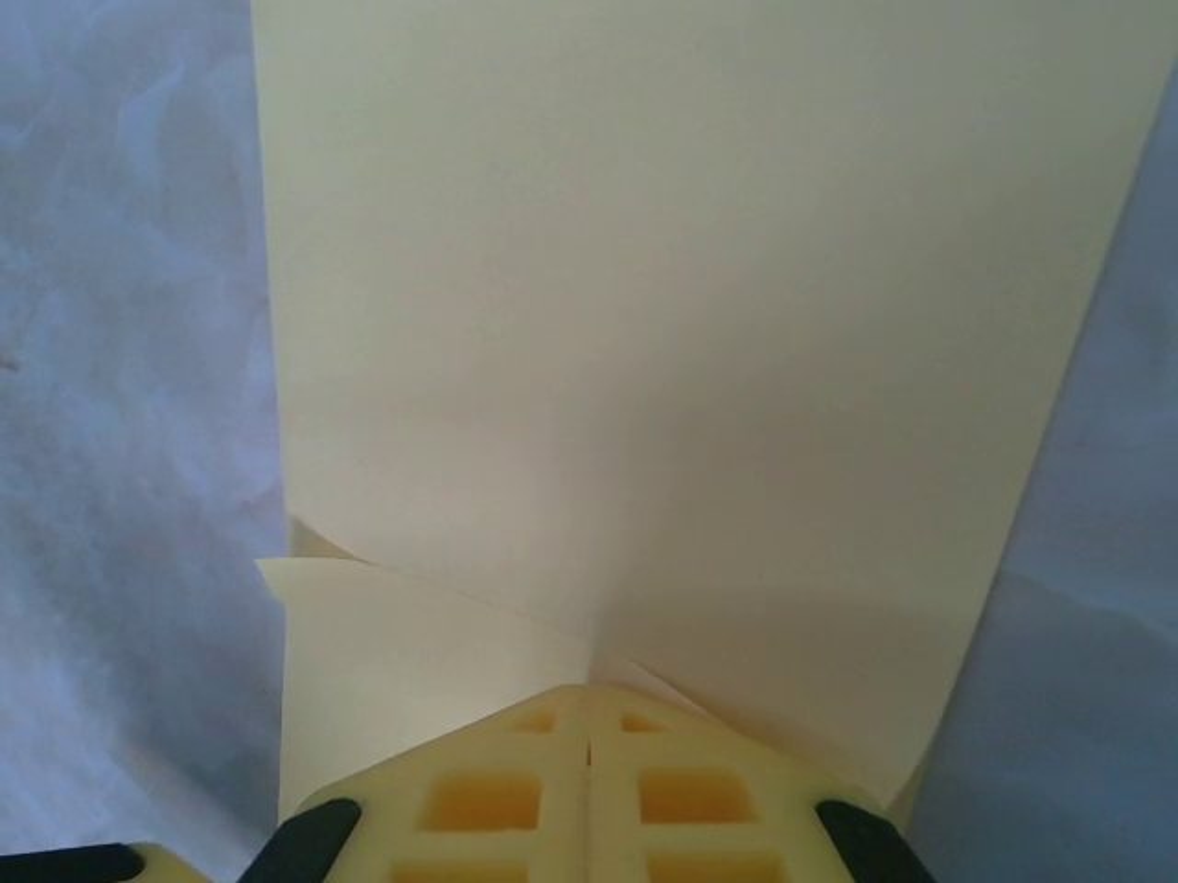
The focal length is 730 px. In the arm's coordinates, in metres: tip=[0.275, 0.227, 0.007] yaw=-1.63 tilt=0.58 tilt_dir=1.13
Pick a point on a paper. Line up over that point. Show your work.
Paper: pixel (681, 304)
Where the gripper would land: (601, 715)
Offset right in the image ≈ 0.011 m
Offset up in the image ≈ 0.053 m
Image right, in the arm's axes = (cos(yaw), sin(yaw)) = (cos(-1.63), sin(-1.63)) = (-0.059, -0.998)
Image up, in the arm's axes = (-sin(yaw), cos(yaw)) = (0.998, -0.059)
Move = offset right × image right + offset up × image up = 0.011 × (-0.059, -0.998) + 0.053 × (0.998, -0.059) = (0.052, -0.014) m
New position = tip + move = (0.275, 0.227) + (0.052, -0.014) = (0.327, 0.213) m
Length of the move = √(0.052² + (-0.014)²) = 0.054 m
Lined up to begin with (within 0.02 m)? 0.054 ≥ 0.02, so no
